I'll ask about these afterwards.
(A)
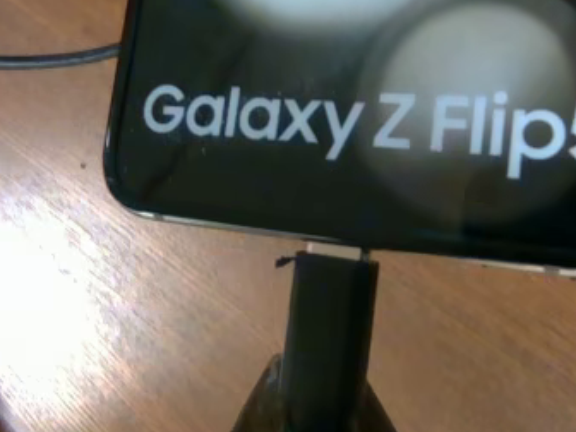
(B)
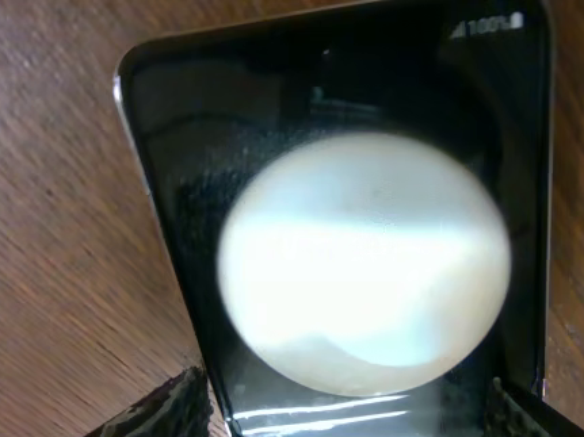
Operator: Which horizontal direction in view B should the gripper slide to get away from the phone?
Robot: Left
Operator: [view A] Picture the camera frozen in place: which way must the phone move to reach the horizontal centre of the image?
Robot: Left
